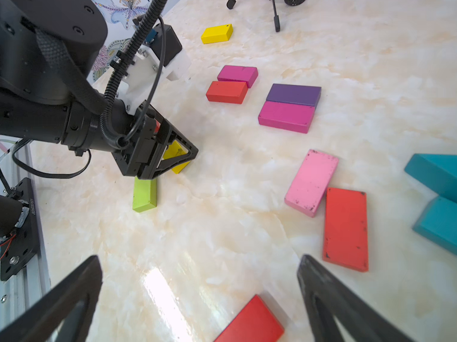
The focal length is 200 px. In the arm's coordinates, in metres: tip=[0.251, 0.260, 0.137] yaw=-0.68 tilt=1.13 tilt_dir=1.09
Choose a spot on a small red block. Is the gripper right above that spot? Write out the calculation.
Small red block: pixel (254, 326)
Where the gripper would land: (251, 290)
Gap right in the image ≈ 0.002 m
Gap up in the image ≈ -0.024 m
Image right, in the arm's axes = (cos(yaw), sin(yaw)) = (cos(-0.68), sin(-0.68)) = (0.778, -0.629)
Image up, in the arm's axes = (-sin(yaw), cos(yaw)) = (0.629, 0.778)
Move = gap right * image right + gap up * image up = 0.002 * (0.778, -0.629) + (-0.024) * (0.629, 0.778) = (-0.014, -0.020) m
Target = tip + move = (0.251, 0.260) + (-0.014, -0.020) = (0.237, 0.240) m
Distance to move = sqrt((-0.014)^2 + (-0.020)^2) = 0.024 m
Lined up (within 0.02 m)? 0.024 >= 0.02, so no
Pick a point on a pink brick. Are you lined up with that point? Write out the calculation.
Pink brick: pixel (304, 195)
Where the gripper would land: (251, 290)
Gap right in the image ≈ 0.066 m
Gap up in the image ≈ 0.073 m
Image right, in the arm's axes = (cos(yaw), sin(yaw)) = (cos(-0.68), sin(-0.68)) = (0.778, -0.629)
Image up, in the arm's axes = (-sin(yaw), cos(yaw)) = (0.629, 0.778)
Move = gap right * image right + gap up * image up = 0.066 * (0.778, -0.629) + 0.073 * (0.629, 0.778) = (0.097, 0.015) m
Target = tip + move = (0.251, 0.260) + (0.097, 0.015) = (0.348, 0.275) m
Distance to move = sqrt(0.097^2 + 0.015^2) = 0.098 m
Lined up (within 0.02 m)? 0.098 >= 0.02, so no
